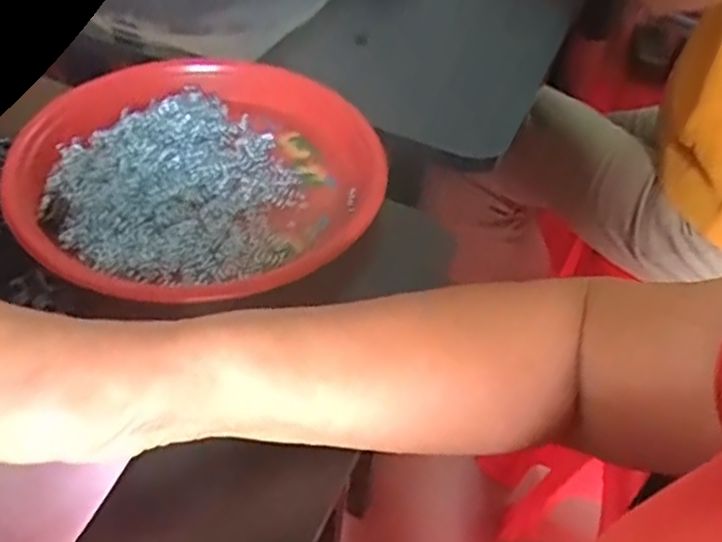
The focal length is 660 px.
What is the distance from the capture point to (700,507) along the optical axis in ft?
0.744

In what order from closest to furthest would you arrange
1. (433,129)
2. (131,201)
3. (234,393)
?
(234,393) < (131,201) < (433,129)

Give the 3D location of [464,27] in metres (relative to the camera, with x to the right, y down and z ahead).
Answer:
(0.169, -0.396, 1.065)

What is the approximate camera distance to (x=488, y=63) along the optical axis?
3.461 feet

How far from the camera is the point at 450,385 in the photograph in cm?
30.3

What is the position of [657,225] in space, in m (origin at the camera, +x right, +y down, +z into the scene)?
(0.319, -0.049, 0.702)

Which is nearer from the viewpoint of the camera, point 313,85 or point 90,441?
point 90,441

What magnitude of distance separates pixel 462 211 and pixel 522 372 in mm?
580

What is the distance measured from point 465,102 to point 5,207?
95.1cm

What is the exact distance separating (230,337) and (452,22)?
954mm

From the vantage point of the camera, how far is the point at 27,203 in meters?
0.397

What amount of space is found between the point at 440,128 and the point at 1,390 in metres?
1.188

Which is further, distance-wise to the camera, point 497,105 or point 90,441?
point 497,105

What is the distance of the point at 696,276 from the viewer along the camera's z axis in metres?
0.737

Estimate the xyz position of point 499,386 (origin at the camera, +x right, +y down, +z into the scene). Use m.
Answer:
(0.065, 0.054, 0.308)

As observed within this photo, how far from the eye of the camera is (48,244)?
38.1 cm

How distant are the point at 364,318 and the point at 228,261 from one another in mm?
126

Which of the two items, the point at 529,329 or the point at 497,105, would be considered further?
the point at 497,105

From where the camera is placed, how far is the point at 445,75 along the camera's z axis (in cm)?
120.1

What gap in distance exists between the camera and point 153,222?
1.339ft

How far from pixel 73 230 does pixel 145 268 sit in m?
0.052

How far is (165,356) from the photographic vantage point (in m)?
0.252

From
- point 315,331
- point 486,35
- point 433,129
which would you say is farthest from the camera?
point 433,129
